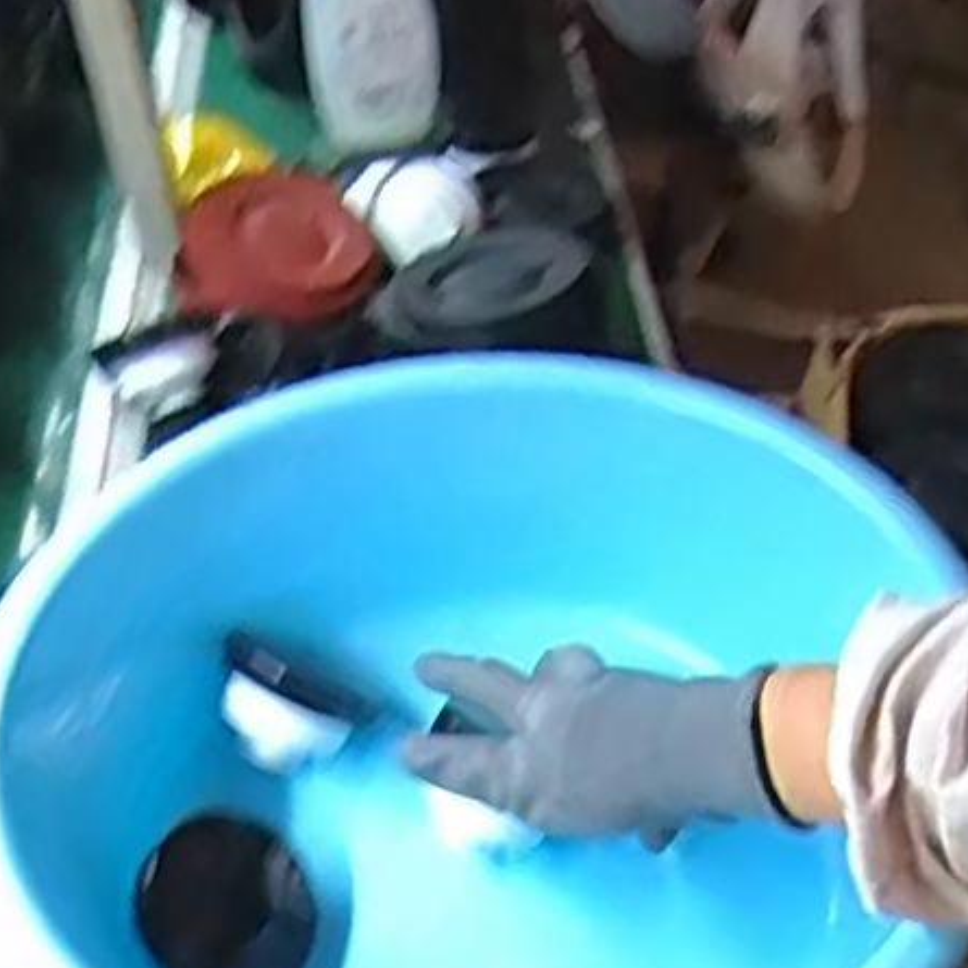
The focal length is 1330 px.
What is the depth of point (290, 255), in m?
0.837
